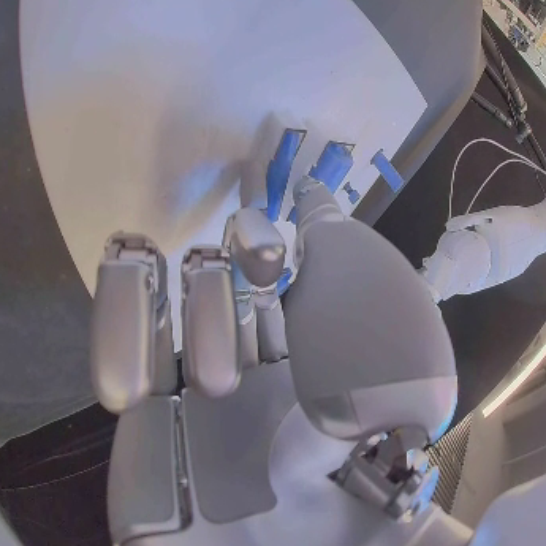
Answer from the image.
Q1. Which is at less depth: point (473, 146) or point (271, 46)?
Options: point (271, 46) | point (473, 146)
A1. point (271, 46)

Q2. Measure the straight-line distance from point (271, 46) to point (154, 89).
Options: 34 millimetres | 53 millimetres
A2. 53 millimetres

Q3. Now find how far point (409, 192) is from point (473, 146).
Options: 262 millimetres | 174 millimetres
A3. 262 millimetres

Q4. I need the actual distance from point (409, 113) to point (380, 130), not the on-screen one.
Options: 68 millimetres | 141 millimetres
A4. 68 millimetres

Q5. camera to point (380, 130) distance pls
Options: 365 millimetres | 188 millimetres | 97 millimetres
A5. 188 millimetres

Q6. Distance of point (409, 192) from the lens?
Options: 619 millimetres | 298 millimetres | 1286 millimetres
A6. 619 millimetres

